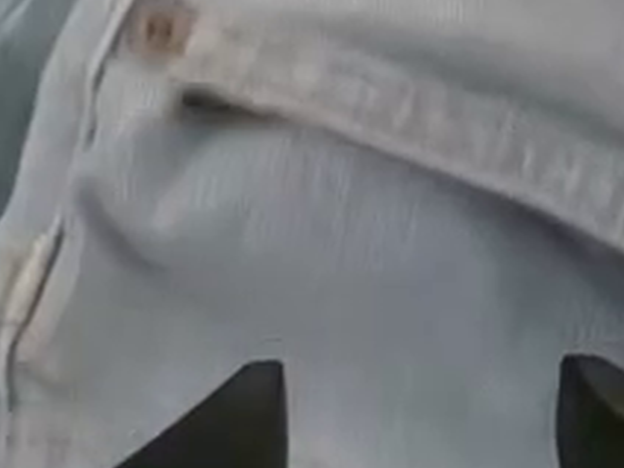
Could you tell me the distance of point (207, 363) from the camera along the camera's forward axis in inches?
7.09

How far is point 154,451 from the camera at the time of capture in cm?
8.2

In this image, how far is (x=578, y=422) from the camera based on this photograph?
9.8 cm

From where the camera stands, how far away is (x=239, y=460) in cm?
8.3

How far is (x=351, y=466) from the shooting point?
0.587 feet
